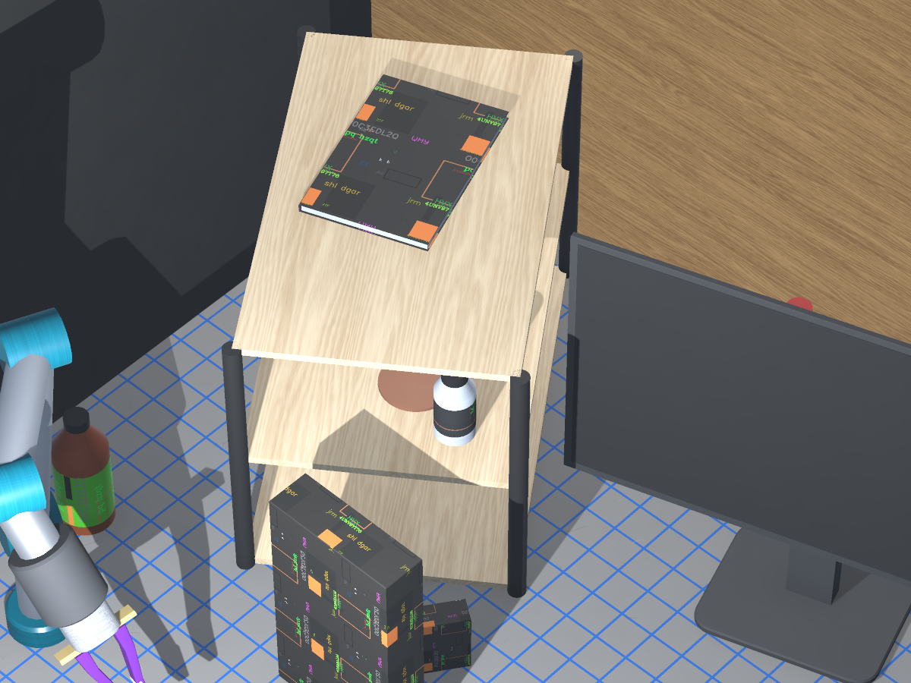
Does the point at (458, 265) sit beyond the 7 m mark from the camera? (Y/N)
=> N.
How far is the book seen at (404, 162) from me, looking through this camera, in metres? Reply in plain English.
=> Approximately 4.27 m.
Estimate depth: the monitor seen at (752, 448). Measure in metres. Reply in plain English.
=> Its depth is about 4.15 m.
What distance separates the box seen at (446, 636) from the camera, in metres? Reply in plain English.
=> I'd estimate 4.20 m.
what's the real distance the box seen at (446, 636) to the monitor seen at (752, 448)
Measure in metres. Reply in plain English.
=> The distance is about 0.40 m.
